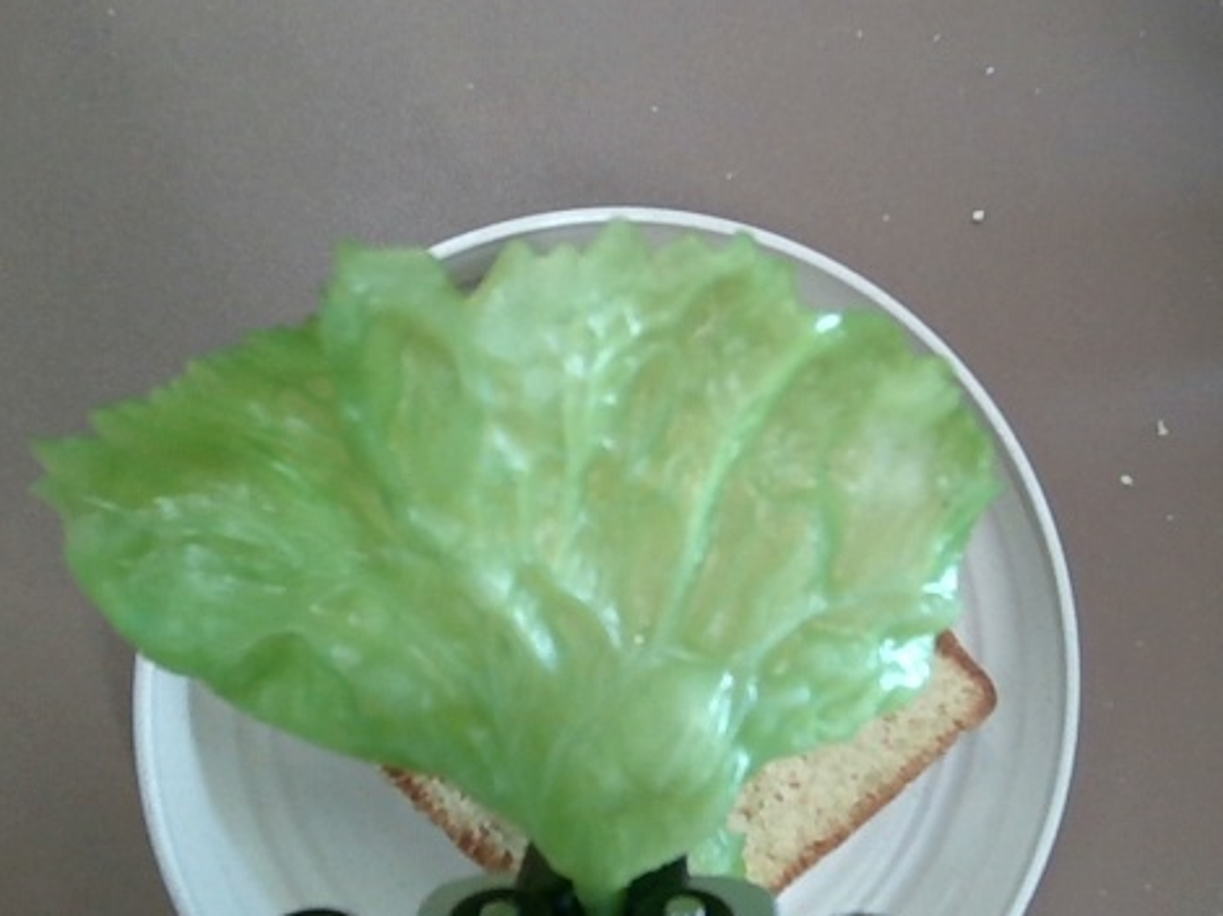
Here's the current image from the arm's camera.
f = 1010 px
Find the true width of the lettuce leaf. [m] Digits only. 0.095
what is distance of the lettuce leaf to the camera
[m] Digits only. 0.121
